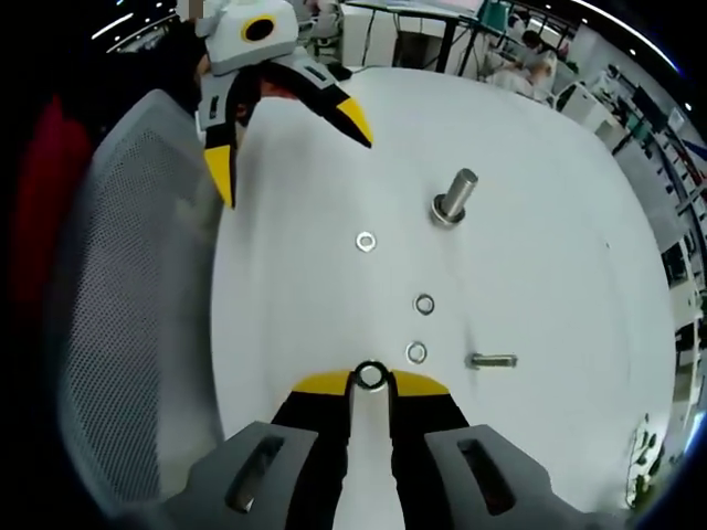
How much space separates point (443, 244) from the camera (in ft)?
0.718

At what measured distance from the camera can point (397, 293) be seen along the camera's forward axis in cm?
20.0

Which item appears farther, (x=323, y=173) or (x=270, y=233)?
(x=323, y=173)

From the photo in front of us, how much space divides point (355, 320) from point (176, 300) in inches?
7.15

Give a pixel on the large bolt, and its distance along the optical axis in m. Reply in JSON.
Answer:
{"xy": [453, 198], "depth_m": 0.191}

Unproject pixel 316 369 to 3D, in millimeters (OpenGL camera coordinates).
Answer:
(-36, -80, -175)

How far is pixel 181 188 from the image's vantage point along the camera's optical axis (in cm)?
19.8

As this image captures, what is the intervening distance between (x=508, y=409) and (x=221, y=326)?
0.282 metres

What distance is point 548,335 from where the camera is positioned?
0.618 feet

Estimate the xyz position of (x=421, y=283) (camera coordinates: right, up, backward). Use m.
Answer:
(0.053, -0.012, -0.204)

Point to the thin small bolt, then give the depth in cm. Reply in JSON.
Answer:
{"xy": [492, 360], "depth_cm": 14.5}

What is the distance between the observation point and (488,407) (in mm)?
164

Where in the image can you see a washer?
[372,377]

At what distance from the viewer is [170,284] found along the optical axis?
0.178 m

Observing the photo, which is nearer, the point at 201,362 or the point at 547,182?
the point at 201,362

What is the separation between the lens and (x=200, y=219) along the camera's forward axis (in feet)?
0.731

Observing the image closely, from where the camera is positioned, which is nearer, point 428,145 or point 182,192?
point 182,192

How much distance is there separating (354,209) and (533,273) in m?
0.211

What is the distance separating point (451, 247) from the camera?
8.59 inches

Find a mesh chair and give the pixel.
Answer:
(134,332)

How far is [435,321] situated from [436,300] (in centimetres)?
1.9
